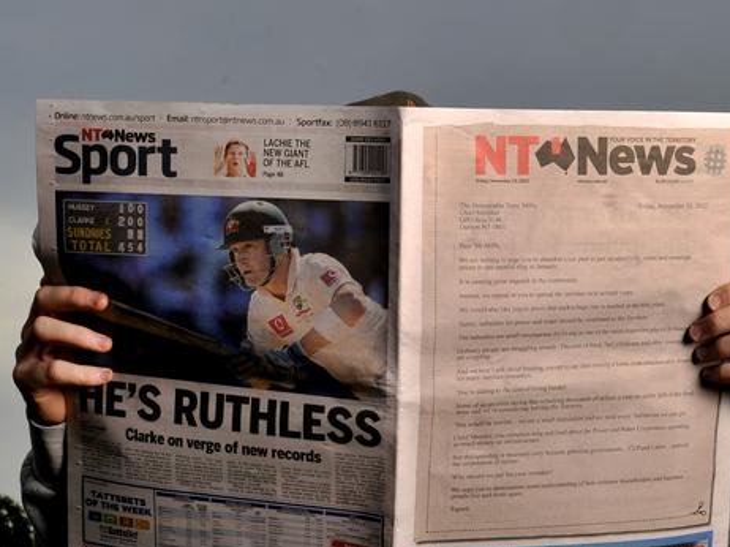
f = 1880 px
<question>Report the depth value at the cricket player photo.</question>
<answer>Relative to the camera, the cricket player photo sits at a depth of 149 cm.</answer>
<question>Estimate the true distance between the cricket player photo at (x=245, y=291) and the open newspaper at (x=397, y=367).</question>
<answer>The vector from the cricket player photo at (x=245, y=291) to the open newspaper at (x=397, y=367) has a length of 14 cm.</answer>
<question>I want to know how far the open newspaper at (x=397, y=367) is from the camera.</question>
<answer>The open newspaper at (x=397, y=367) has a depth from the camera of 146 cm.</answer>
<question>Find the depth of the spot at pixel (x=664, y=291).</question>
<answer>The camera sees the spot at pixel (x=664, y=291) at a depth of 150 cm.</answer>
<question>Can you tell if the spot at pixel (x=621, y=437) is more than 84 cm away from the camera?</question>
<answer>yes</answer>
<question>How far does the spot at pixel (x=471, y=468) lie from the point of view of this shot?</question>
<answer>In camera coordinates, the spot at pixel (x=471, y=468) has a depth of 149 cm.</answer>
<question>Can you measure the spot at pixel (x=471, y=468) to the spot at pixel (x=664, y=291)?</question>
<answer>The straight-line distance between the spot at pixel (x=471, y=468) and the spot at pixel (x=664, y=291) is 21 cm.</answer>
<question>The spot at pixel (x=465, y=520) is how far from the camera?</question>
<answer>From the viewpoint of this photo, the spot at pixel (x=465, y=520) is 150 cm away.</answer>
